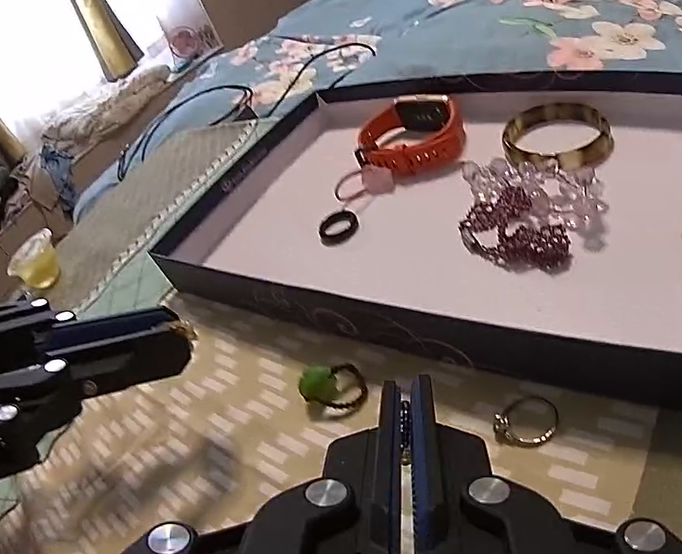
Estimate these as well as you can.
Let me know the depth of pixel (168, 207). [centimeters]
40.6

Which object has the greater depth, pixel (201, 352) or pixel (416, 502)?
pixel (201, 352)

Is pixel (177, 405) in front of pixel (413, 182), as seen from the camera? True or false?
true

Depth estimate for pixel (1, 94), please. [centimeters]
189.2

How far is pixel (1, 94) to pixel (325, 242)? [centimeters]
246.3

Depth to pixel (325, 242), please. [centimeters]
27.3

